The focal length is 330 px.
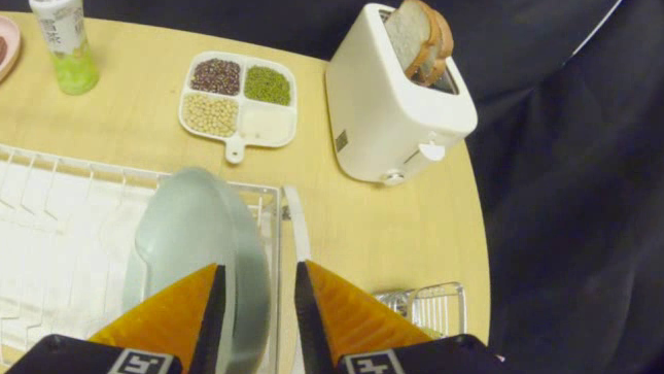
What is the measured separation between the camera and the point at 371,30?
0.391 meters

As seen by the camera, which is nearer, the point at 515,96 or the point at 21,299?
the point at 21,299

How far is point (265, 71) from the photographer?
0.485m

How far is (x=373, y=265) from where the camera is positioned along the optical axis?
427 mm

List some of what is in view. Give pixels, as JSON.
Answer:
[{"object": "upright pale plate", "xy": [200, 230]}]

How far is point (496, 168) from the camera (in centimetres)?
88.6

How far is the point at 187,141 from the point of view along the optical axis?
1.292ft

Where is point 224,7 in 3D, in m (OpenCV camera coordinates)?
(-0.177, -0.359, 0.479)

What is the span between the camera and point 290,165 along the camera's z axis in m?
0.441

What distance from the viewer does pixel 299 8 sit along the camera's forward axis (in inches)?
19.85

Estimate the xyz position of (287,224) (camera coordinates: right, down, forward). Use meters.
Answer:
(-0.052, 0.052, 0.399)

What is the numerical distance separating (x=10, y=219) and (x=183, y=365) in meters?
0.357

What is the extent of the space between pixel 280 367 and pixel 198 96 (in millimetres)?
416

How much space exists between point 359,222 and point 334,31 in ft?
1.322

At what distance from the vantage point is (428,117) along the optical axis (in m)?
0.348

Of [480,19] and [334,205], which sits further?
[480,19]

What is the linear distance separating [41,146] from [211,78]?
27.1 centimetres

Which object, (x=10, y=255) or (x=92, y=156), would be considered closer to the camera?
(x=10, y=255)
